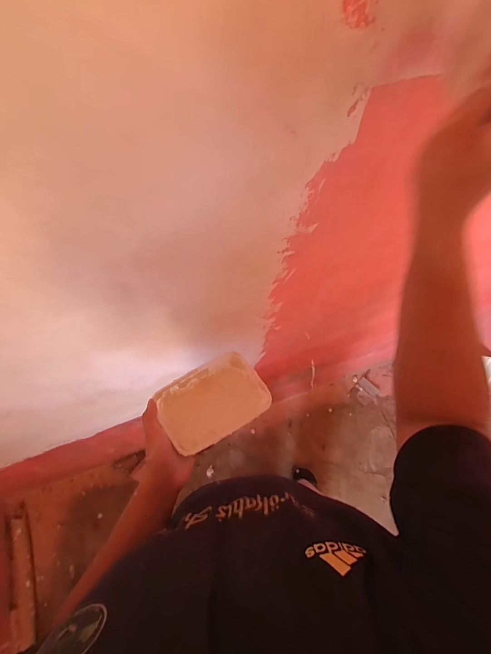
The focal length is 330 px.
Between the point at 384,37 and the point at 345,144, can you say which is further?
the point at 345,144

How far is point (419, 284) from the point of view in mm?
346

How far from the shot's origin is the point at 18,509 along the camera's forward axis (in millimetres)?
1297

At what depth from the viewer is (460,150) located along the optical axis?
25.6cm

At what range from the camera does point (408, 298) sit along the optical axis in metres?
0.357

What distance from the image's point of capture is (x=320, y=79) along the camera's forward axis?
304 millimetres

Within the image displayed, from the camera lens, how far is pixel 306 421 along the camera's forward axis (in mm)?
1539

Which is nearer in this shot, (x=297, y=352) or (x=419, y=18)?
(x=419, y=18)

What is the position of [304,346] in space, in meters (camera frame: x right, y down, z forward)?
(0.176, 0.059, 0.983)

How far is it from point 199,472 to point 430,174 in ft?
4.637

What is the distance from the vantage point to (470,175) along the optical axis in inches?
10.29

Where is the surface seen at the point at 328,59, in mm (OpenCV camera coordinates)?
(74, -237, 290)

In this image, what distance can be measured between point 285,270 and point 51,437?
0.801 meters

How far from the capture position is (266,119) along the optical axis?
320mm

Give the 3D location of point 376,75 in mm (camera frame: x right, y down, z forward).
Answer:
(127, -245, 320)

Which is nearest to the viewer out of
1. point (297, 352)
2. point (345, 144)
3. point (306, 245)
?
point (345, 144)

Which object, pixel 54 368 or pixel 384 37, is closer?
pixel 384 37

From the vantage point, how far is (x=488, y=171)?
0.256m

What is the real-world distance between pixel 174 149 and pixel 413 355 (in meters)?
0.332

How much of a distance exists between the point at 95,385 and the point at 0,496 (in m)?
0.935

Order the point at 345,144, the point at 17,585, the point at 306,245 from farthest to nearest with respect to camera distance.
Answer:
the point at 17,585
the point at 306,245
the point at 345,144

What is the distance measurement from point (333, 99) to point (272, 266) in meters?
0.265

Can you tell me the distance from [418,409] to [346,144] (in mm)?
317
